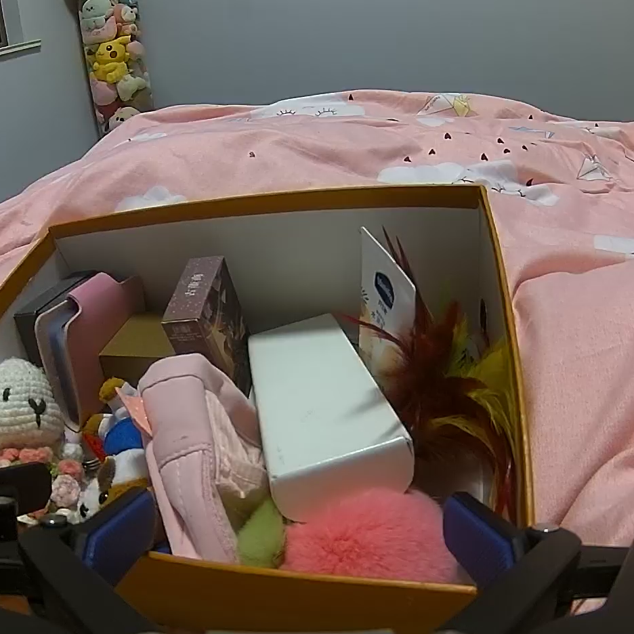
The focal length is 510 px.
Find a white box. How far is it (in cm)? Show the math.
Position in the image: (334, 437)
Opposite edges: (262, 432), (385, 397)
Span in the image = √((385 - 262)² + (432 - 397)²) = 128 px
Physical span ≈ 5.9 cm
Depth = focal length × physical span / span in the image = 510 × 5.9 / 128 = 23.5 cm
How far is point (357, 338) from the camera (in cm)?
32.1
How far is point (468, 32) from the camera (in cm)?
158.3
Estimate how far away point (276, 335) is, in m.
0.322
